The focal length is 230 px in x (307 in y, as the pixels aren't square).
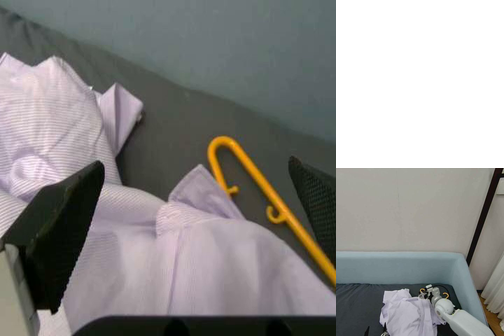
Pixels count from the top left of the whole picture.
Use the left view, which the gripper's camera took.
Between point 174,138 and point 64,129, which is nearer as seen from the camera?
point 64,129

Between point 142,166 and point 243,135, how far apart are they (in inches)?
7.00

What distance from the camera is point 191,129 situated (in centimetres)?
37.6

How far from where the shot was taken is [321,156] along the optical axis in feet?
1.226

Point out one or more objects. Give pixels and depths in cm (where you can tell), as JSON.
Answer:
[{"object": "hanger", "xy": [271, 210]}, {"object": "shirt", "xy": [46, 140], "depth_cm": 22.7}]

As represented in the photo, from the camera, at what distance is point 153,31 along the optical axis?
42.1 cm

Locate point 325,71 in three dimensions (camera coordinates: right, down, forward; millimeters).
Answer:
(242, -112, 338)

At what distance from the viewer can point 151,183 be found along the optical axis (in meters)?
0.315

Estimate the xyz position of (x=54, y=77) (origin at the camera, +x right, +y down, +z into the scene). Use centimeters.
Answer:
(-11.9, -7.1, 24.2)

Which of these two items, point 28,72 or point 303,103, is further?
point 303,103

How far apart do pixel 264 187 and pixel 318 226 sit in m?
0.225

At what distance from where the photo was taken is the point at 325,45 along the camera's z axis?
1.055 ft

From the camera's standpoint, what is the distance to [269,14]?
331mm

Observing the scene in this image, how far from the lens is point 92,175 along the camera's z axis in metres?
0.107

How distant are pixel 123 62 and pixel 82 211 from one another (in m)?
0.425

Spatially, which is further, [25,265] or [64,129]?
[64,129]

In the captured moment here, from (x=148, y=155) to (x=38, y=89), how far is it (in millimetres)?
155

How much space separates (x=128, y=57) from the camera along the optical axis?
47.1cm
